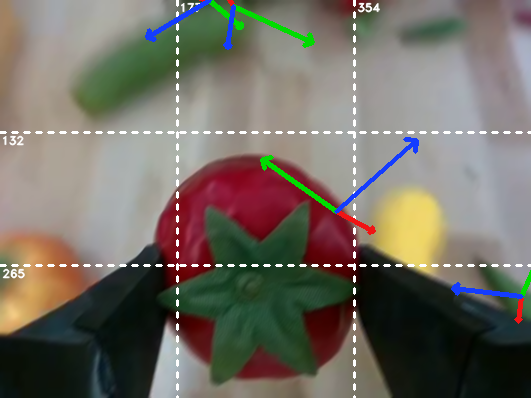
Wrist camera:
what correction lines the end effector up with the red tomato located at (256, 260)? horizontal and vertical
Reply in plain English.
Move the gripper 0.003 m to the left and 0.012 m up.
